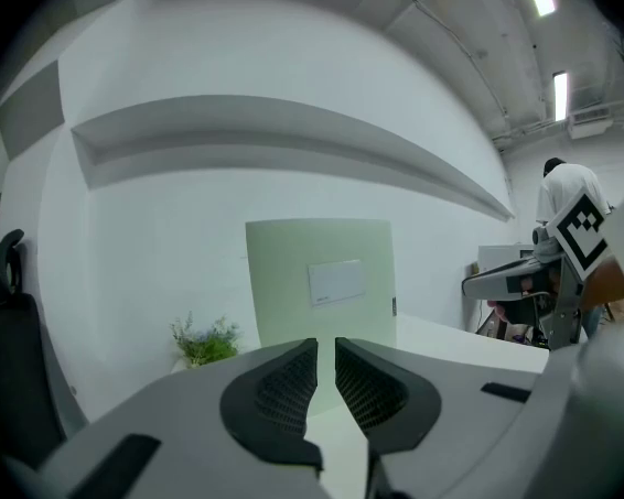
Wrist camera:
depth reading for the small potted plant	13.6 inches
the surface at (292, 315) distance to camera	8.3 inches
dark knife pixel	not in the image
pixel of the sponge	not in view
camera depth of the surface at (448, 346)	12.5 inches
